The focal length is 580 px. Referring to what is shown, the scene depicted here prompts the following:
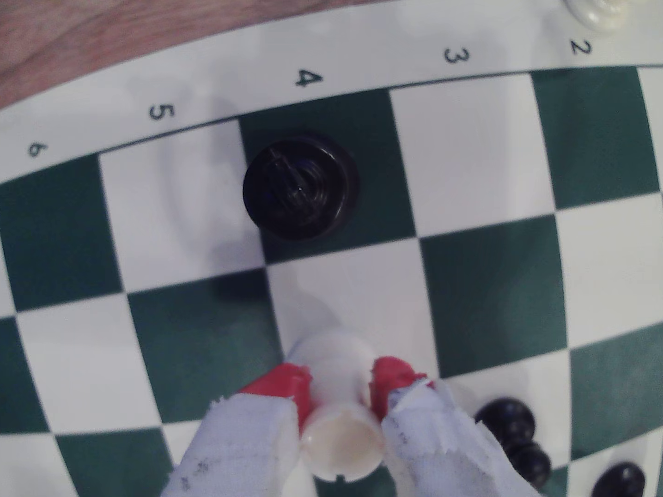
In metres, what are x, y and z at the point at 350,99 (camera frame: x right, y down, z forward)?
(0.005, -0.036, 0.133)

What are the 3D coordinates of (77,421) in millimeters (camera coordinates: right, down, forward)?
(-72, 49, 141)

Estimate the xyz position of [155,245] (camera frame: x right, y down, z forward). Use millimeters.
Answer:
(-43, -1, 137)

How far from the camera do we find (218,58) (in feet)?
0.433

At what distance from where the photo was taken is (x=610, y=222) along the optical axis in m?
0.137

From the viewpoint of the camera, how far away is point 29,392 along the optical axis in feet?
0.460

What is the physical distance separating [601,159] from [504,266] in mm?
41

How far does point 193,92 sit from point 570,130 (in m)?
0.097

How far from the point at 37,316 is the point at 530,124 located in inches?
5.55

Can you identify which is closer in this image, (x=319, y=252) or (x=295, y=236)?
(x=295, y=236)

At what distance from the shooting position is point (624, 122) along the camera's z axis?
13.4 centimetres

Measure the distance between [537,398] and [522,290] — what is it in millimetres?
31

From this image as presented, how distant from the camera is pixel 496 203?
13.6 centimetres

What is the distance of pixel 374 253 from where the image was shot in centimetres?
13.7

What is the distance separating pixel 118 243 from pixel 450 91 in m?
0.091

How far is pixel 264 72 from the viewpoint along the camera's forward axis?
13.2cm

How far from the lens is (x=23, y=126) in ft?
0.436

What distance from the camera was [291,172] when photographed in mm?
85

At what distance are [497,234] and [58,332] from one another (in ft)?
0.388

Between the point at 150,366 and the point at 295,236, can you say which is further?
the point at 150,366
